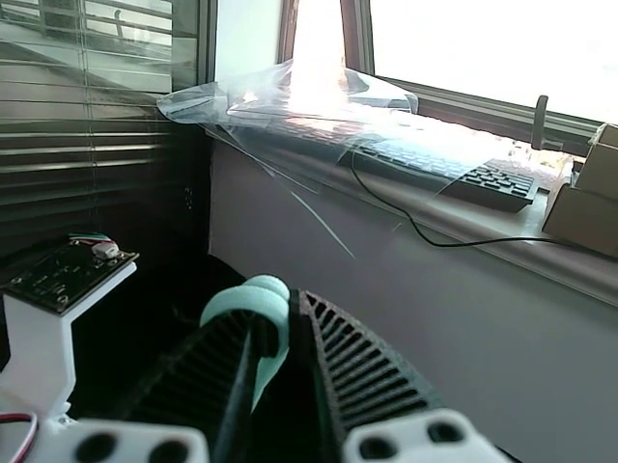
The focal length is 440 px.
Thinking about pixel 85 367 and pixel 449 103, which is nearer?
pixel 85 367

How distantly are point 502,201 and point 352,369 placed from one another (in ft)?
1.437

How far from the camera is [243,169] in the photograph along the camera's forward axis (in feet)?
2.164

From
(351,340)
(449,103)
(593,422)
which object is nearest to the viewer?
(351,340)

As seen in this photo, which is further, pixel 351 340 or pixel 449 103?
pixel 449 103

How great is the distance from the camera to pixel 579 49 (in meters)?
0.701

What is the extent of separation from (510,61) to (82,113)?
0.691 metres

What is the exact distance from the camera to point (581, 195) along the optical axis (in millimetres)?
399

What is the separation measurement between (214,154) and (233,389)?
63.3 cm

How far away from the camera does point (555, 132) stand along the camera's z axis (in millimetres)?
733

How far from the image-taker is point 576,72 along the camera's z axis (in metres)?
0.715

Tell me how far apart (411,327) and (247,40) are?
489mm

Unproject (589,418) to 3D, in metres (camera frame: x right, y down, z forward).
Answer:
(0.283, 0.194, 0.438)

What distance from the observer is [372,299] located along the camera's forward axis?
1.875 ft

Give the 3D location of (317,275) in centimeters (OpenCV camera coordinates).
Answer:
(1.5, 7.2, 62.5)

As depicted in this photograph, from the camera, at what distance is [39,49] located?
522 millimetres

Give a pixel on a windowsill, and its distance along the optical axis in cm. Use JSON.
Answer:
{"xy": [462, 220], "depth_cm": 45.7}

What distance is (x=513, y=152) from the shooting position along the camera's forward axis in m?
0.646
